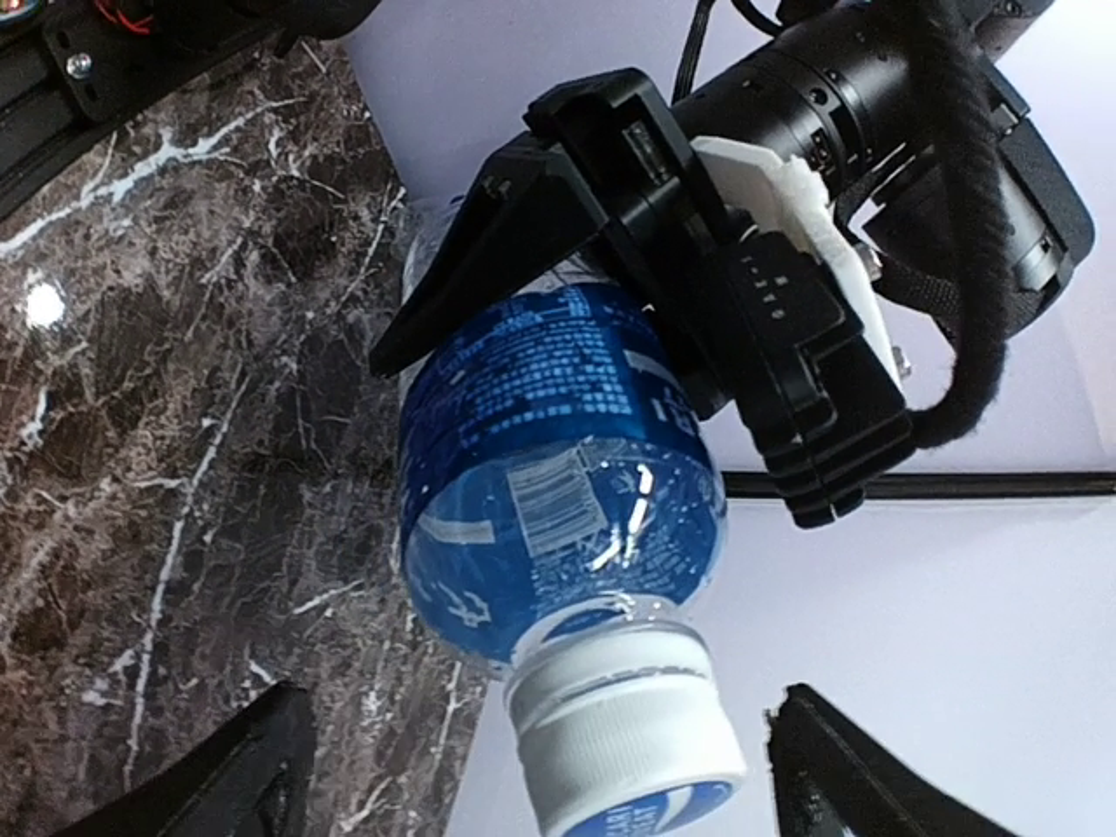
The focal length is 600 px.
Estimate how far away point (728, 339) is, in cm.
8.6
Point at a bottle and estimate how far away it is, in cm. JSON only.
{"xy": [564, 497], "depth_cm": 8.7}
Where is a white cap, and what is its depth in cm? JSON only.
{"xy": [621, 722], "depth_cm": 6.3}
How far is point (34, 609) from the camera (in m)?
0.211
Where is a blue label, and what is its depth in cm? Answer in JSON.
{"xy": [665, 811], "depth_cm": 6.3}
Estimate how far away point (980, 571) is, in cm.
64.8
